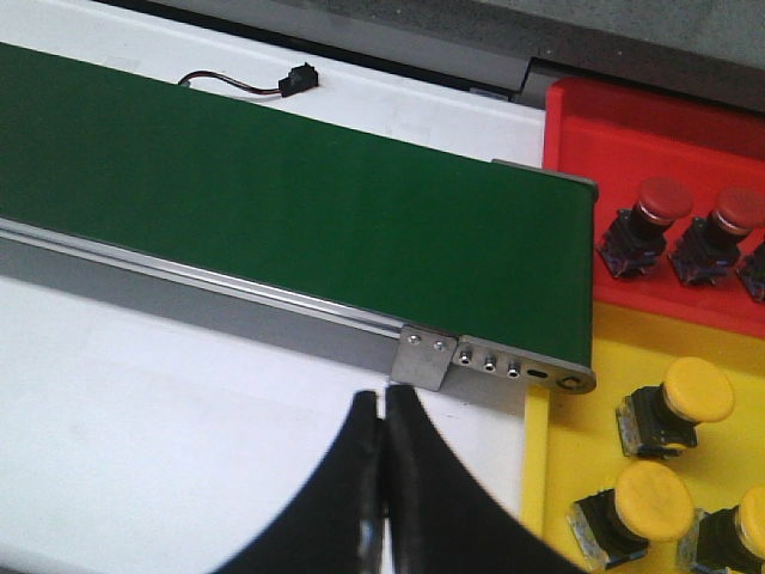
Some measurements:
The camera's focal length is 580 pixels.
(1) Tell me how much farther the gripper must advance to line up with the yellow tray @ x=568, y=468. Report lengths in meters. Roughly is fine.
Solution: 0.20 m
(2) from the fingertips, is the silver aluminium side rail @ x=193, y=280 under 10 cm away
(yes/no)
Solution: no
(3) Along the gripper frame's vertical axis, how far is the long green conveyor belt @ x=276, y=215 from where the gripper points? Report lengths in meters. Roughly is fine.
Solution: down 0.03 m
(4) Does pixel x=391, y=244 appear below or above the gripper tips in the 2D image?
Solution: above
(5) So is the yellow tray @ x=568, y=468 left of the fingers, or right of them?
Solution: right
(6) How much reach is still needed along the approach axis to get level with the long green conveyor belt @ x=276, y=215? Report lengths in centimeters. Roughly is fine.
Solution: 27 cm
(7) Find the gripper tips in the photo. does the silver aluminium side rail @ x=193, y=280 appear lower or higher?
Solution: higher
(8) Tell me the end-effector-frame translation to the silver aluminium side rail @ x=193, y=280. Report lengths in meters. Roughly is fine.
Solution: left 0.11 m, then down 0.06 m, then forward 0.24 m
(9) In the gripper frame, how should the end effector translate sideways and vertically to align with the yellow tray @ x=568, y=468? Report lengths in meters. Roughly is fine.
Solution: right 0.12 m, then down 0.17 m
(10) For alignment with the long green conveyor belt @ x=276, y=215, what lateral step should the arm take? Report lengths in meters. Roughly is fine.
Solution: left 0.07 m
